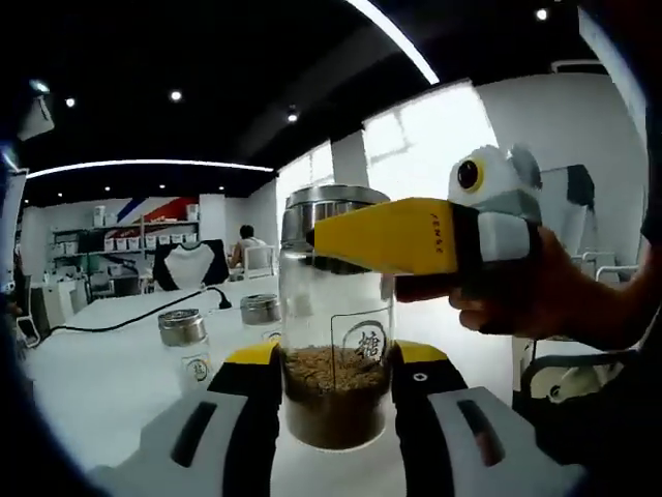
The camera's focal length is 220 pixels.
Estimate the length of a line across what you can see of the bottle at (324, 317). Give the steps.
Actual span ≈ 4.8 cm
Opposite edges: (282, 317), (392, 317)
Span in pixels = 392 - 282 = 110 px
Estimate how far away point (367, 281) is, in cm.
8.4
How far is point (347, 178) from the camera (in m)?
3.04
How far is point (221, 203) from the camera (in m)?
4.71
